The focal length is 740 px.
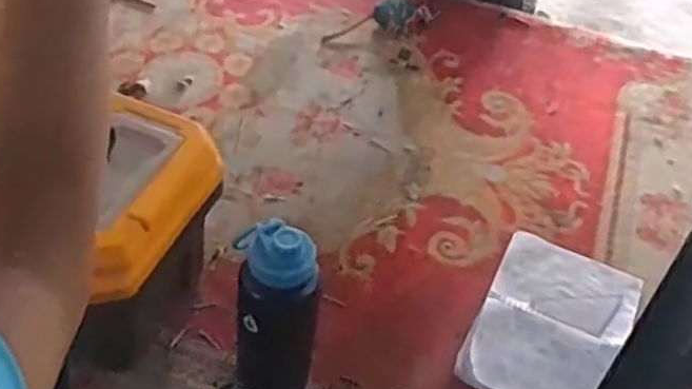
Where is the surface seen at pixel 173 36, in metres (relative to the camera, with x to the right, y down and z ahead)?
(-0.341, -0.310, 1.455)

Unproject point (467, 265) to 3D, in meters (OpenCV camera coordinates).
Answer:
(0.184, 0.108, 1.127)

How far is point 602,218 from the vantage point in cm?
122.4

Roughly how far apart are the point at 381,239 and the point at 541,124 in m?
0.42

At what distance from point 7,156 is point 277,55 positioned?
3.745ft

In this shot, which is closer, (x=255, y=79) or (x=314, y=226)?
(x=314, y=226)

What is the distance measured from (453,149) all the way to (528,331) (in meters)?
0.39

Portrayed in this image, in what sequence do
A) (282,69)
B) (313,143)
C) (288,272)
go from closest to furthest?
1. (288,272)
2. (313,143)
3. (282,69)

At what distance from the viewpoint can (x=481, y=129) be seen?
1347mm

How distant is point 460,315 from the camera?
3.458ft

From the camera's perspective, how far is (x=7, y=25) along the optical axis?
0.36 meters

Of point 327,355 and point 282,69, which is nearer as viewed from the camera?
point 327,355

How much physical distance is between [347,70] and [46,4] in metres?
1.09

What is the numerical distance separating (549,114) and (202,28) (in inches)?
27.28

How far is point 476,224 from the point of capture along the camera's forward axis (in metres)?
1.20

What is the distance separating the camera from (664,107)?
1.43 m

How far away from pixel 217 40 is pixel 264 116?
0.23m

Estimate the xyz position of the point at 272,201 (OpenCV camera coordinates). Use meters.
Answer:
(-0.120, 0.012, 1.189)

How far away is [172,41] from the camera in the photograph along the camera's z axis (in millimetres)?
1443

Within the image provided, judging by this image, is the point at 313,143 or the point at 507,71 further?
the point at 507,71

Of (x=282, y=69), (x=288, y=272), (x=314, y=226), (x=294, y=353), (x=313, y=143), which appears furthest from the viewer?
(x=282, y=69)

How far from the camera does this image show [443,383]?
3.187 feet

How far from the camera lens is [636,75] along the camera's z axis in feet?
4.88
